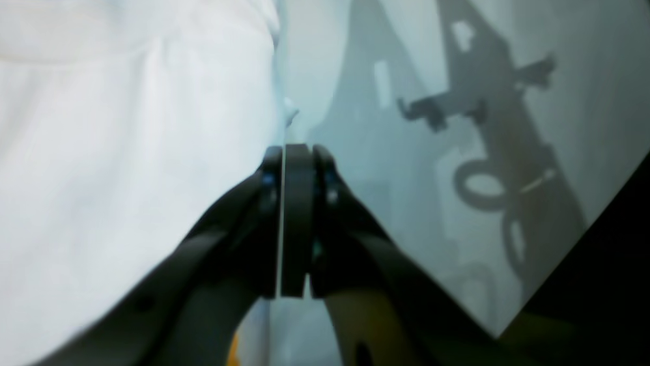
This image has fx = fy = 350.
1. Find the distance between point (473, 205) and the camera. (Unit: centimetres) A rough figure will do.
approx. 27 centimetres
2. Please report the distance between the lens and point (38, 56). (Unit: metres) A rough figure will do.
approx. 0.16 metres
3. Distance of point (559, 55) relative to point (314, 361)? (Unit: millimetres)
approx. 358 millimetres
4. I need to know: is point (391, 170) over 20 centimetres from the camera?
yep
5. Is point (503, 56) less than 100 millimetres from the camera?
nope
